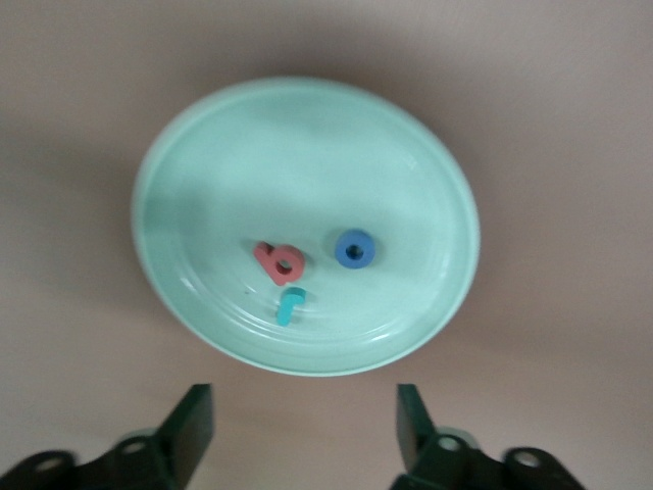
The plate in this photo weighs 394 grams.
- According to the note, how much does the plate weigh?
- 394 grams
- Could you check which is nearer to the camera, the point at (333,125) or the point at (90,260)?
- the point at (333,125)
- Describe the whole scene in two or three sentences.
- A round, pale green plate sits on a plain beige surface, holding three small letter-like pieces: one pinkish red, one blue and ring-shaped, and one teal. Two dark gripper fingers reach in from the bottom edge of the picture.
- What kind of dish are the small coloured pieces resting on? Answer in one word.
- Plate
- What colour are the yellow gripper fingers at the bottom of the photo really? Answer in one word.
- Black
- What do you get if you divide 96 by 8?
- Twelve
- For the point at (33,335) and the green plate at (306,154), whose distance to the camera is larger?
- the point at (33,335)
